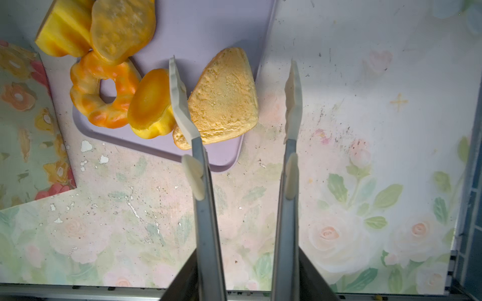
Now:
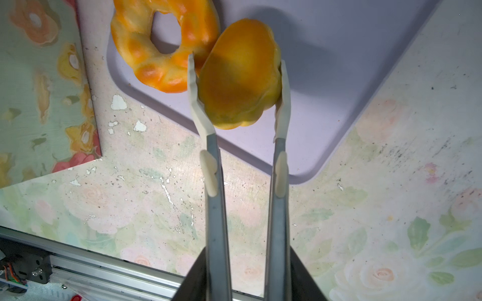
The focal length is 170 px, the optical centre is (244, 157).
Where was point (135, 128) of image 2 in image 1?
[101, 161]
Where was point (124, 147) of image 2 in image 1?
[94, 179]
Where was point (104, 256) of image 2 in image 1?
[89, 288]
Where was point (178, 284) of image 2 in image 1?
[158, 297]
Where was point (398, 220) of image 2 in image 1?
[317, 180]
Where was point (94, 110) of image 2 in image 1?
[68, 156]
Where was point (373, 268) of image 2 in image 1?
[318, 230]
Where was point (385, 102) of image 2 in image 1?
[268, 96]
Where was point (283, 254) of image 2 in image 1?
on the gripper
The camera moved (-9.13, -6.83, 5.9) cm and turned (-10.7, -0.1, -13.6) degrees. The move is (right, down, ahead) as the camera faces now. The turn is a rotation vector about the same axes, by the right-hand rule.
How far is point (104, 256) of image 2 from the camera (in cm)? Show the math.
Match in image 1: (89, 288)
Lens distortion: small, but non-square pixels can throw off triangulation
Depth by eye ≈ 29.6 cm
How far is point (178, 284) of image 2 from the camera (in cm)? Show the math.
Match in image 1: (158, 297)
Lens distortion: small, but non-square pixels can throw off triangulation
Depth by eye ≈ 29.6 cm
